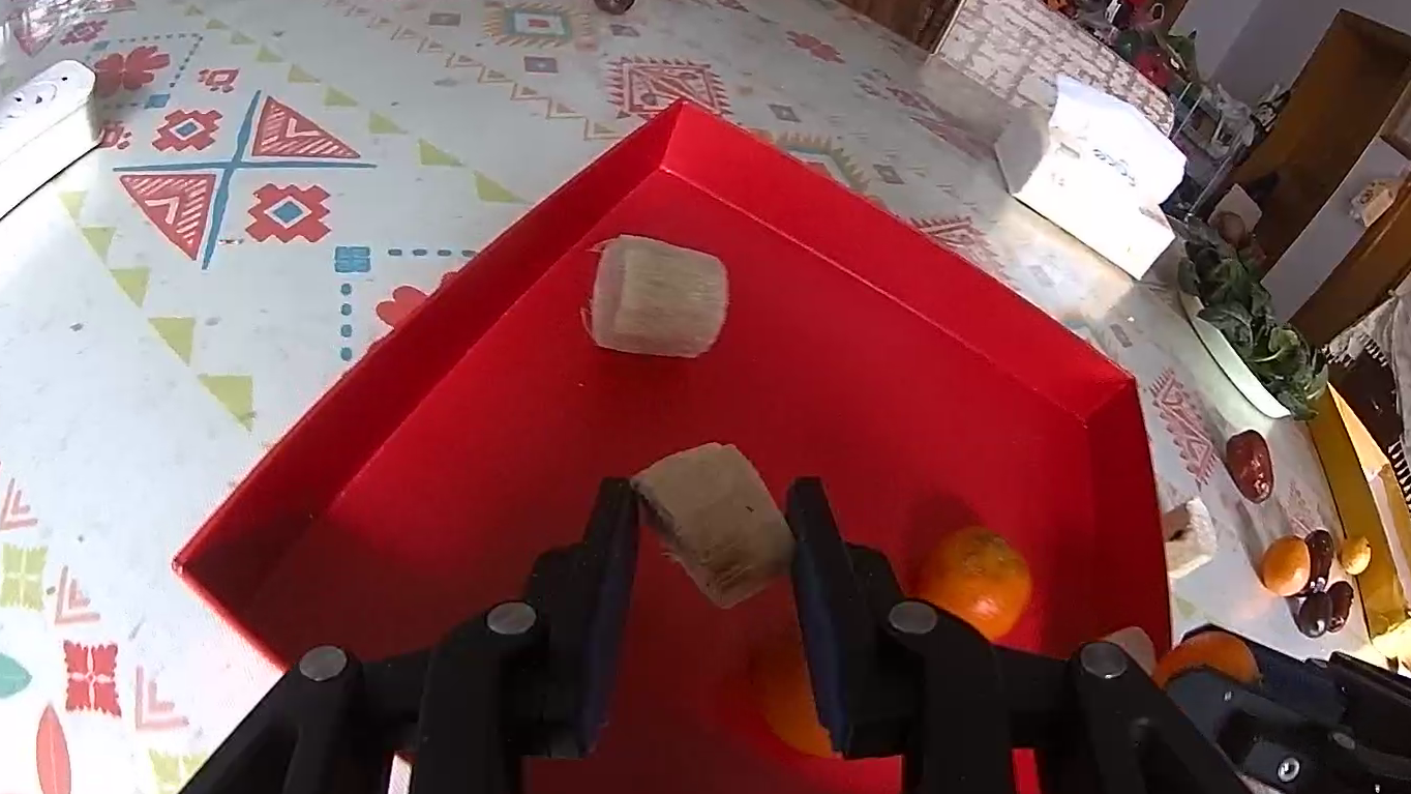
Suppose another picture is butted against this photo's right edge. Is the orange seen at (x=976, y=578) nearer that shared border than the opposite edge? yes
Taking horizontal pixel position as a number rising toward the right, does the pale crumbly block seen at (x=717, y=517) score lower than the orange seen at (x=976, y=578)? yes
